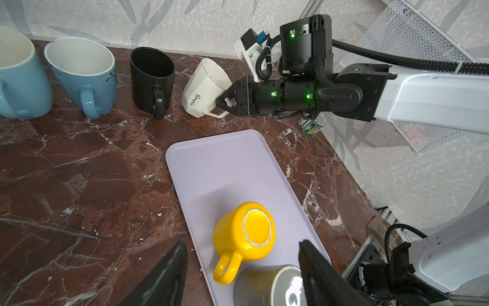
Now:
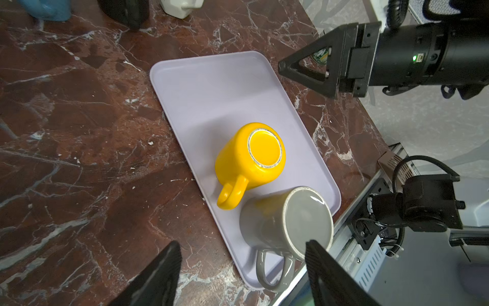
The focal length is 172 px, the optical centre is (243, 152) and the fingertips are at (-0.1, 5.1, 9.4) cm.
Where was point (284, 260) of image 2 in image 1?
out of view
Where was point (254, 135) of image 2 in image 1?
[248, 215]
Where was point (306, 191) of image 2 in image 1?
[292, 270]
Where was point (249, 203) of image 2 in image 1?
[243, 274]
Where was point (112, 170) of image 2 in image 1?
[124, 241]
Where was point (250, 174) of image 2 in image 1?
[244, 251]
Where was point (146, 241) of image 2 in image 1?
out of view
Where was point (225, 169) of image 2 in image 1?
[222, 242]
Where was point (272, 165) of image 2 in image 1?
[263, 244]
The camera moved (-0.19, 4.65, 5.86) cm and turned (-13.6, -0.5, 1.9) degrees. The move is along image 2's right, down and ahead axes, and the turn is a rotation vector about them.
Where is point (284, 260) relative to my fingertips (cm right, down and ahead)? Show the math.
Same point in image 1: out of view, so can't triangulate
Depth ≈ 20.1 cm
Right of the camera ≈ 4.8 cm
Down from the camera ≈ 11.8 cm
Offset = (right, down, depth) − fingertips = (4.8, 11.8, 20.1) − (-0.1, 5.1, 9.4) = (4.9, 6.7, 10.7) cm
Between the fingers? no
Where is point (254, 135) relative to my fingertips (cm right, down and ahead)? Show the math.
Same point in image 1: (248, 215)
Lens distortion: small, but non-square pixels can throw off triangulation
Depth ≈ 22.1 cm
Right of the camera = (x − centre x) × depth ÷ focal length = (254 − 243) × 22.1 ÷ 172 = 1.4 cm
Down from the camera = (y − centre y) × depth ÷ focal length = (135 − 152) × 22.1 ÷ 172 = -2.2 cm
Offset = (right, down, depth) − fingertips = (1.4, -2.2, 22.1) − (-0.1, 5.1, 9.4) = (1.5, -7.3, 12.7) cm
Between the fingers? no
